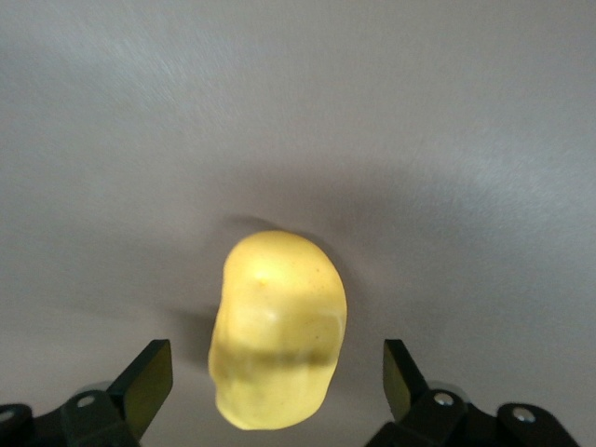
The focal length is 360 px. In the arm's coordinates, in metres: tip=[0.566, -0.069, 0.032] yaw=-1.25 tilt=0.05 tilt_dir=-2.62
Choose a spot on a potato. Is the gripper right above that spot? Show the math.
Potato: pixel (277, 331)
Where the gripper would land: (278, 363)
Offset right in the picture ~ 0.001 m
Offset up in the picture ~ 0.026 m
Picture right, in the arm's axes = (cos(yaw), sin(yaw)) = (cos(-1.25), sin(-1.25)) = (0.315, -0.949)
Picture up, in the arm's axes = (-sin(yaw), cos(yaw)) = (0.949, 0.315)
Move = offset right * picture right + offset up * picture up = 0.001 * (0.315, -0.949) + 0.026 * (0.949, 0.315) = (0.025, 0.007) m
Target = tip + move = (0.566, -0.069) + (0.025, 0.007) = (0.591, -0.062) m
Length of the move = sqrt(0.025**2 + 0.007**2) = 0.026 m
Lined up (within 0.02 m)? 0.026 >= 0.02, so no
